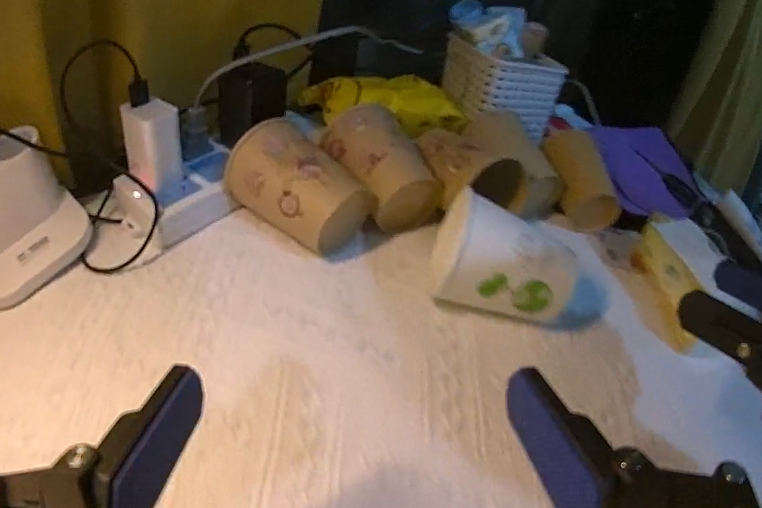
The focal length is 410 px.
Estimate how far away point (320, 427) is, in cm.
18.8
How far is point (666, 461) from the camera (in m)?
0.177
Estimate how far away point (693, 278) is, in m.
0.234
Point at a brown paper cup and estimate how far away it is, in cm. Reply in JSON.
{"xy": [277, 174], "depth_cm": 25.1}
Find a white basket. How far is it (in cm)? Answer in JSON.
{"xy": [479, 83], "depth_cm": 34.6}
